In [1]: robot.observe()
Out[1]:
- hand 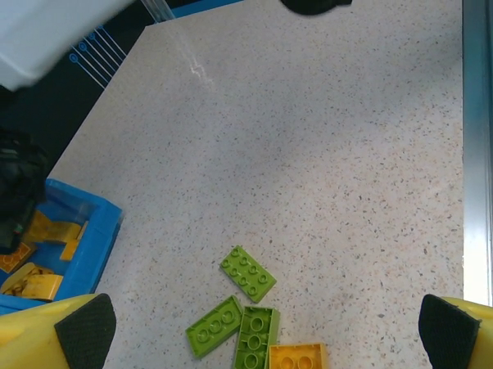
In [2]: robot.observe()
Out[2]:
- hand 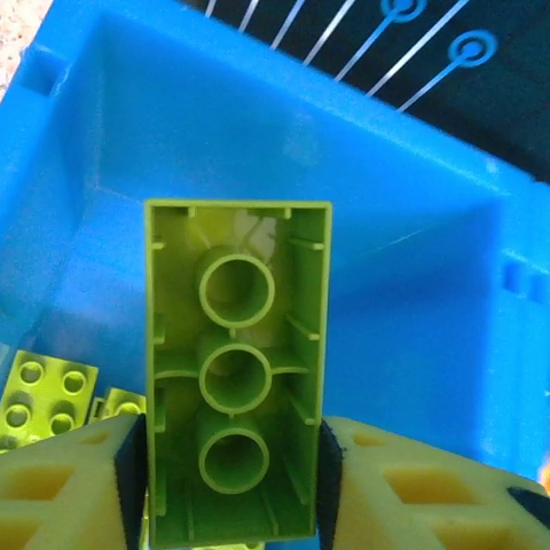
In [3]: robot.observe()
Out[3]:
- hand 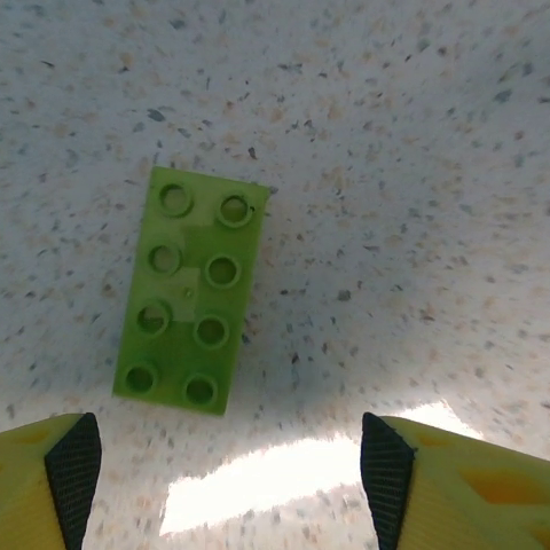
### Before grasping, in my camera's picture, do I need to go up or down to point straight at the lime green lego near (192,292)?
up

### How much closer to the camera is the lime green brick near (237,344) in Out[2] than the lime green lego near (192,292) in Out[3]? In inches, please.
1.4 inches

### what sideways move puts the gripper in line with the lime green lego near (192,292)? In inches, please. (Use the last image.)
left: 0.4 inches

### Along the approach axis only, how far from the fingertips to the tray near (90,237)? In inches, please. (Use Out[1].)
10.4 inches

